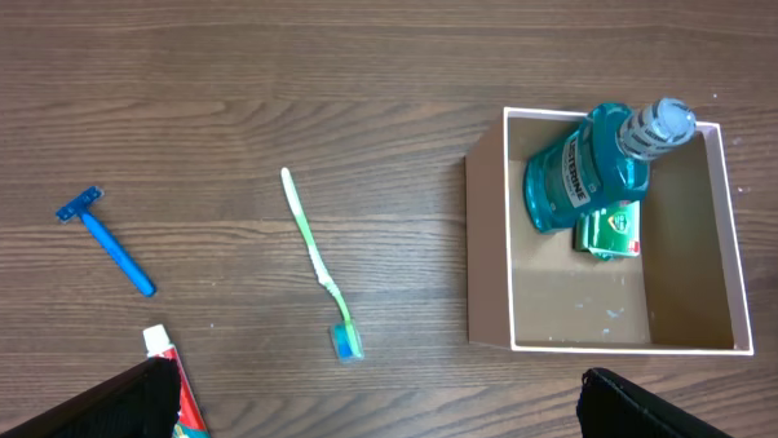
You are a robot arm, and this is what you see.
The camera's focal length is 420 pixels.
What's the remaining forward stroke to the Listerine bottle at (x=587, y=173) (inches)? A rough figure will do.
9
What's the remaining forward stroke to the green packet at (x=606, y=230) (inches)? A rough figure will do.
11
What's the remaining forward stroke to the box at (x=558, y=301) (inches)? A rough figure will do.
10
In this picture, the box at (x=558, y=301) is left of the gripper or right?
right
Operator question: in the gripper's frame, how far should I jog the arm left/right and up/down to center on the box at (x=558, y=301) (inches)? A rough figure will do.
right by 7; down by 6
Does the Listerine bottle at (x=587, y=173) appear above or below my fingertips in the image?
Above.
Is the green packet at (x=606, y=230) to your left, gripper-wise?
No.
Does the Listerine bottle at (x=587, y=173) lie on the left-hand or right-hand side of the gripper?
right
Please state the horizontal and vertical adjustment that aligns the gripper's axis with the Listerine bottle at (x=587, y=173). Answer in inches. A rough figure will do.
right by 6; down by 1
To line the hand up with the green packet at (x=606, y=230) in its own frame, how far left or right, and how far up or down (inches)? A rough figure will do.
right by 8; down by 4
